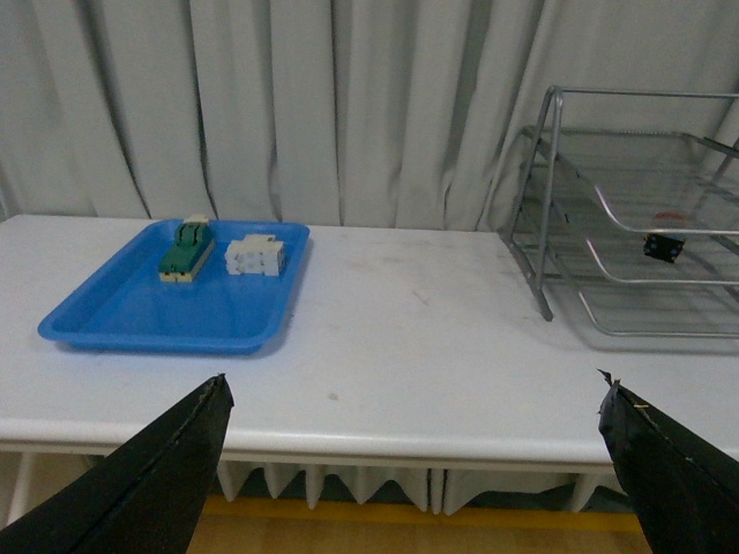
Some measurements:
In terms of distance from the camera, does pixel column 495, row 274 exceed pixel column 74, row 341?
Yep.
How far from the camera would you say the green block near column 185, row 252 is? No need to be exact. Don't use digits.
Twenty-six inches.
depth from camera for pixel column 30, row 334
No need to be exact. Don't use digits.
Twenty-one inches.
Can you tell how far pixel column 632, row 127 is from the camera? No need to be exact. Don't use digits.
Twenty-six inches.
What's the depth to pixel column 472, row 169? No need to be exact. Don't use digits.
Twenty-nine inches.
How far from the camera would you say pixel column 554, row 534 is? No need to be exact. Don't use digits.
Forty-five inches.
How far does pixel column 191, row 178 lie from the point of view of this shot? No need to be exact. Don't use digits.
Thirty-one inches.
